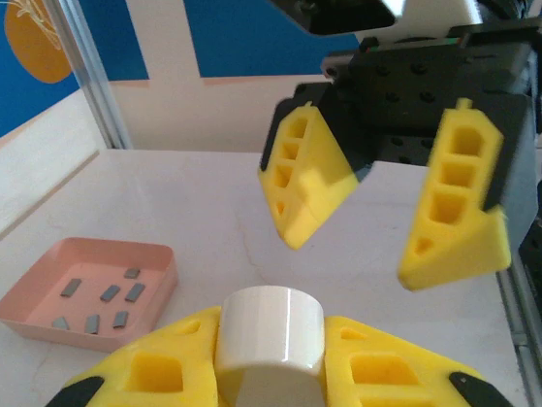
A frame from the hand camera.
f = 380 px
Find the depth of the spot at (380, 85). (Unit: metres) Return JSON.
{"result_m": 0.170}
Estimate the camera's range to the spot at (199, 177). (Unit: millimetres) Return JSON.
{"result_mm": 672}
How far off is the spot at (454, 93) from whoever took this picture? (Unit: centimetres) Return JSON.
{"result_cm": 13.3}
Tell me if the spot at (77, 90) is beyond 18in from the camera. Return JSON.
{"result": true}
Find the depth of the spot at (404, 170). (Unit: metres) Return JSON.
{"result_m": 0.611}
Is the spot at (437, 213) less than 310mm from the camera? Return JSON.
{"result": true}
